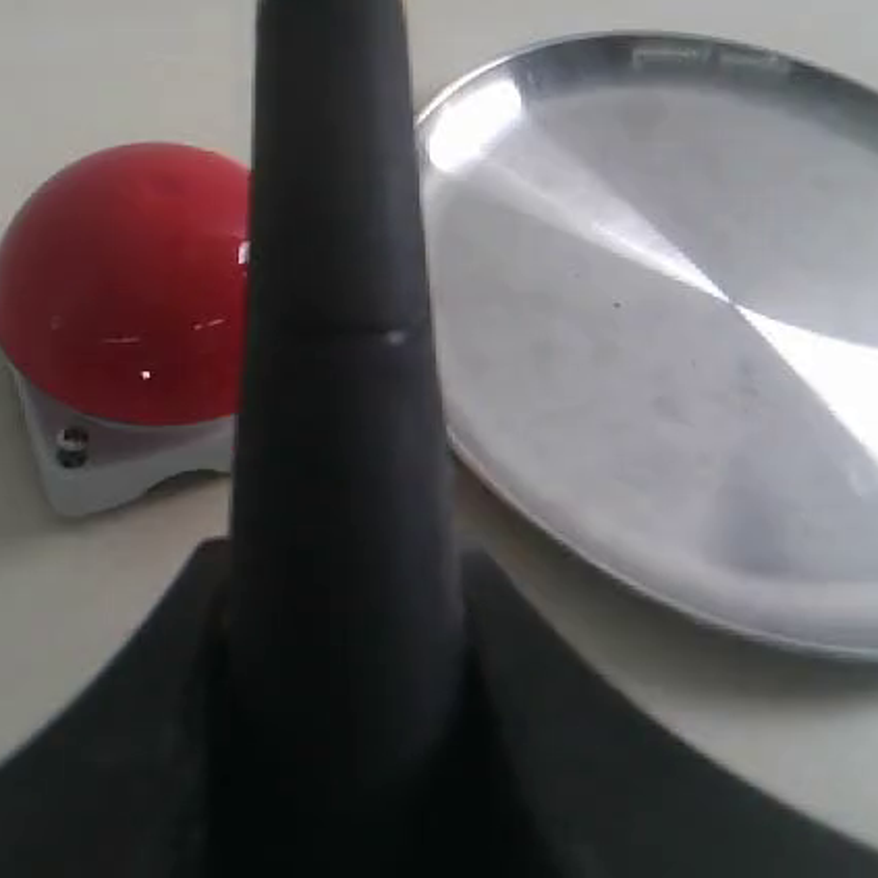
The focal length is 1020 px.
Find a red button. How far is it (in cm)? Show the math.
Pixel: (125, 279)
Edge pixels: (107, 508), (120, 145)
Apparent span = sqrt((120 - 107)**2 + (508 - 145)**2) = 363 px
True span ~ 10.1 cm
Distance = focal length * true span / apparent span = 1020 * 10.1 / 363 = 28.4 cm
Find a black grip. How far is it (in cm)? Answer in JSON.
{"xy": [343, 401], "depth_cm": 8.8}
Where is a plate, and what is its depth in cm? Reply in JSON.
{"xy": [725, 326], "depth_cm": 35.6}
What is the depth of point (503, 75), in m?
0.413
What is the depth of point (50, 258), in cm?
26.3
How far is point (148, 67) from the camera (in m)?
0.413
